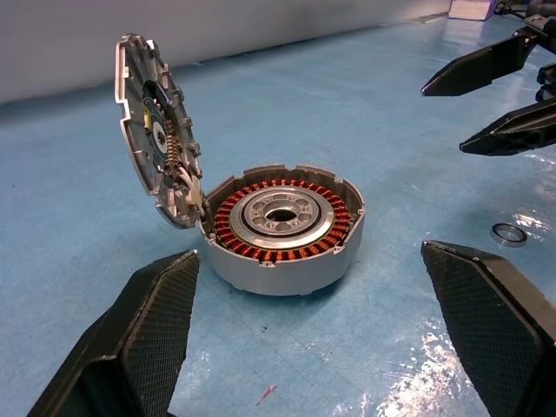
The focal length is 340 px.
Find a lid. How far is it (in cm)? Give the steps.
Location: (155, 123)
Opposite edges: (128, 34), (188, 227)
Span in pixels = √((188 - 128)² + (227 - 34)²) = 202 px
Real span ≈ 9.0 cm
Distance from the camera = focal length × real span / span in pixels = 340 × 9.0 / 202 = 15.1 cm
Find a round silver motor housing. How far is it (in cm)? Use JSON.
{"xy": [300, 277], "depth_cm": 18.1}
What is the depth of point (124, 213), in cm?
27.2
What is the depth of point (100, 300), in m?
0.206
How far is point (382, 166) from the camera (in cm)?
33.2
